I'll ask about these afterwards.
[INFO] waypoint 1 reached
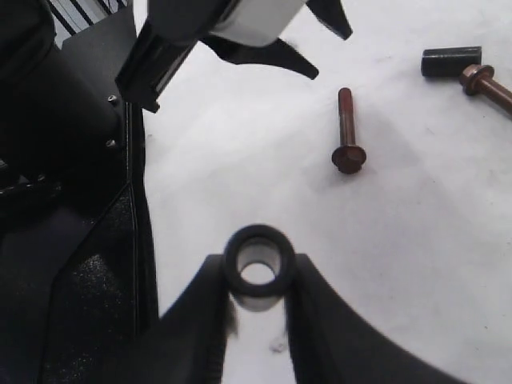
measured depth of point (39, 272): 0.291m.
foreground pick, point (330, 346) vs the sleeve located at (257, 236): Point (330, 346).
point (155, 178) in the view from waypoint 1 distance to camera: 0.317m.
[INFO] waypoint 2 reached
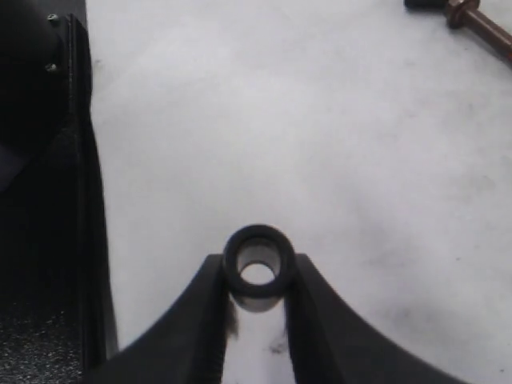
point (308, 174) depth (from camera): 0.208m.
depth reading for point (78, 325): 0.193m.
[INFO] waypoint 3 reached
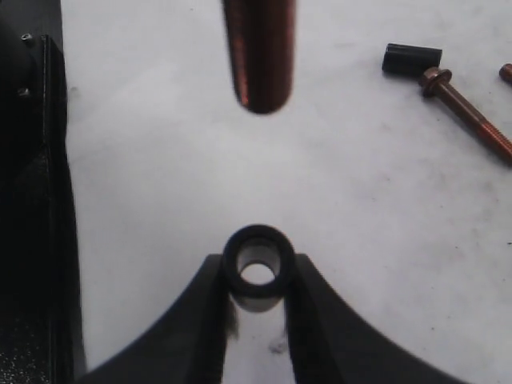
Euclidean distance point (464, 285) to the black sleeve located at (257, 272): 0.098m.
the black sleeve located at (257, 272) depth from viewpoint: 0.202m.
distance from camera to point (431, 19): 0.294m.
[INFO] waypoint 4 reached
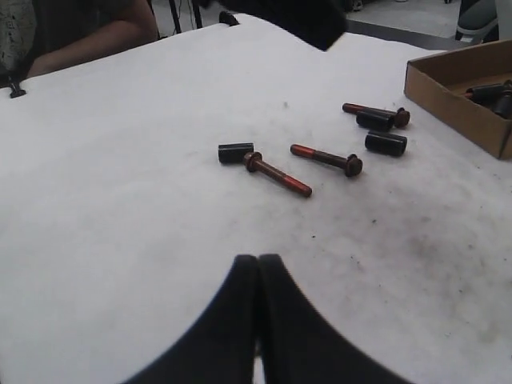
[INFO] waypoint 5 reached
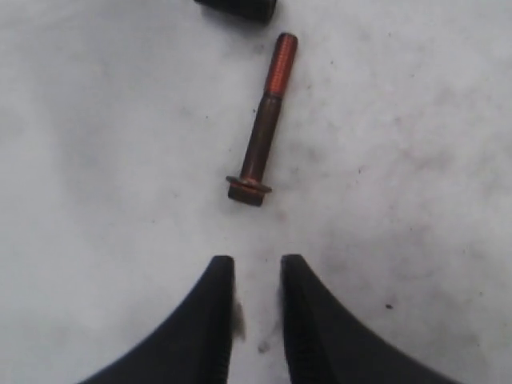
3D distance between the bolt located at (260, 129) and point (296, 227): 0.048m.
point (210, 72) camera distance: 0.179m.
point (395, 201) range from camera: 0.175m.
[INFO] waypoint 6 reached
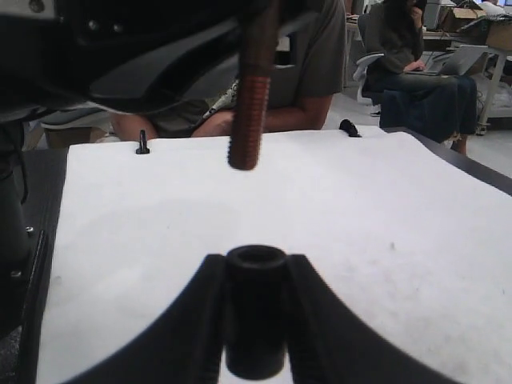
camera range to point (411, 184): 0.583m.
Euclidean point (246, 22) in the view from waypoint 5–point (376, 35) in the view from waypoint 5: 0.058m.
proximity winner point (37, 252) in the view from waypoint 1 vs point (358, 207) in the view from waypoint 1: Point (358, 207) in the view from waypoint 1.
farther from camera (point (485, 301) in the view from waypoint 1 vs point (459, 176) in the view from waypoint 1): Point (459, 176) in the view from waypoint 1.
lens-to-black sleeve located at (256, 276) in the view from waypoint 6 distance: 0.107m.
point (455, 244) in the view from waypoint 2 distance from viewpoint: 0.170m.
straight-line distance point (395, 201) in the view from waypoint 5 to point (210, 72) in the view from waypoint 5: 0.102m.
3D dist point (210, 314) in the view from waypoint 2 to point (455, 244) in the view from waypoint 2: 0.129m.
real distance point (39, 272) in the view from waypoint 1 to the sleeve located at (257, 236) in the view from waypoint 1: 0.252m.
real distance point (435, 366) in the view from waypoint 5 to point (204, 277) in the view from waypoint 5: 0.133m.
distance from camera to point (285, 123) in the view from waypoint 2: 0.231m.
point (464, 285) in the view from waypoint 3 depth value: 0.185m.
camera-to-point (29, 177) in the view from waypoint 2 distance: 0.254m.
